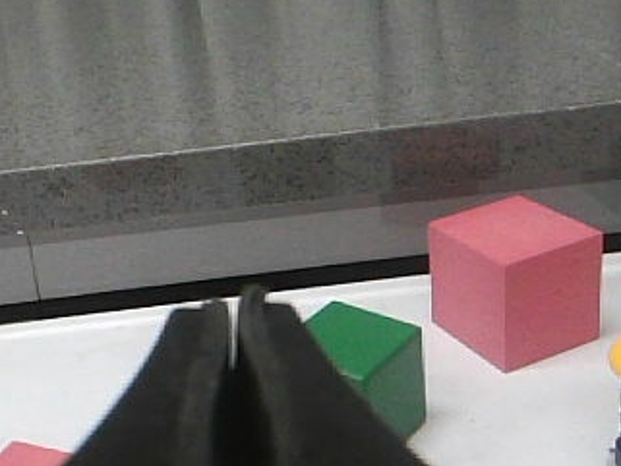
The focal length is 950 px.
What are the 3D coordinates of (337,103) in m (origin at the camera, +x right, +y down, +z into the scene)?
(0.017, -0.080, 0.584)

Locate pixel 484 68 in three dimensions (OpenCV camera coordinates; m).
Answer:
(0.114, -0.108, 0.629)

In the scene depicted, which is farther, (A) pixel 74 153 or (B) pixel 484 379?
(A) pixel 74 153

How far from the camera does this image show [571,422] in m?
0.447

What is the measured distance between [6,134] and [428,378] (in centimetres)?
29.8

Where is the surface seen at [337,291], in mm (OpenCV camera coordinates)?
(16, 34, 569)

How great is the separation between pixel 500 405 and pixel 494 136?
15.9cm

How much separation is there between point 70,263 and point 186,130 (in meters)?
0.105

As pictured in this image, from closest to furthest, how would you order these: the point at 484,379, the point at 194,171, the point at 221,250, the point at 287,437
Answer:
1. the point at 287,437
2. the point at 484,379
3. the point at 194,171
4. the point at 221,250

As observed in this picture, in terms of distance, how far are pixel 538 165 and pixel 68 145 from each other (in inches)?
10.75

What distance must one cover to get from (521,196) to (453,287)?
6.9 centimetres

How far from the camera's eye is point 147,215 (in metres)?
0.539

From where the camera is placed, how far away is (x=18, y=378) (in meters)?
0.507

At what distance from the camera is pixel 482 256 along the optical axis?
47.2cm

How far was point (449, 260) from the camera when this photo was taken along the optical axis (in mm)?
496

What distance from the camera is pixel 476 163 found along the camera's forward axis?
0.550 meters

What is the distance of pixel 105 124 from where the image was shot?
586 millimetres

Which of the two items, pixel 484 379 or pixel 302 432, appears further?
pixel 484 379

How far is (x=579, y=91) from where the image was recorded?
0.564 metres

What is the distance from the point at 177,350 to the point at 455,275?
399mm

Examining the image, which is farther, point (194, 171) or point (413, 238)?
point (413, 238)

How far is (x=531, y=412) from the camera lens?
0.454 m

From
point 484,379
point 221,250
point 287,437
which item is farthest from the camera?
point 221,250
